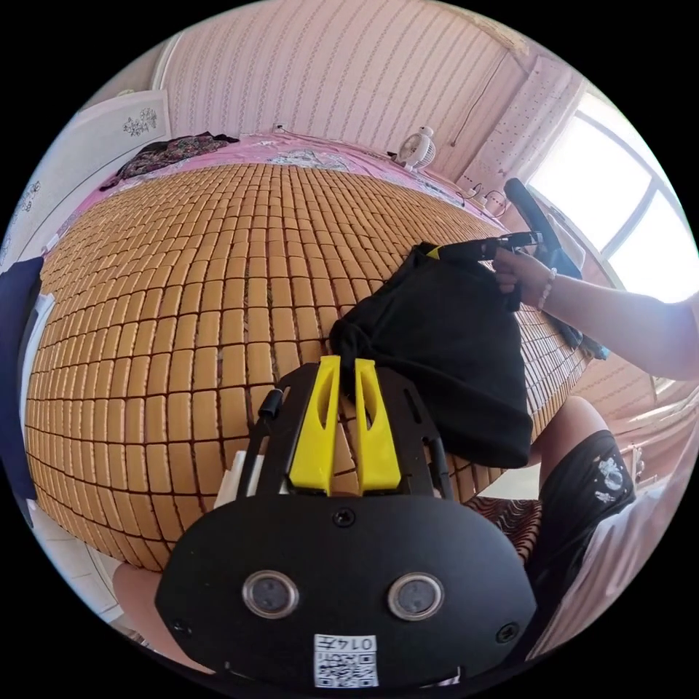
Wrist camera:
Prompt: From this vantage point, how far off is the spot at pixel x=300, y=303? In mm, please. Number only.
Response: 205

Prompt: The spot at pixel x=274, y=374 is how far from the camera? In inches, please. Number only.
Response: 6.5

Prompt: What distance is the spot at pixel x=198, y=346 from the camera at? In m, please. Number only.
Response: 0.153

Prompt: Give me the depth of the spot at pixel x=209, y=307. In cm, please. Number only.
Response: 17.1

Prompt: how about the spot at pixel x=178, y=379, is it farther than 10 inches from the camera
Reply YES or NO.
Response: NO

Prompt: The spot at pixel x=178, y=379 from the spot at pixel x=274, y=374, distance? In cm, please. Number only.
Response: 8.6

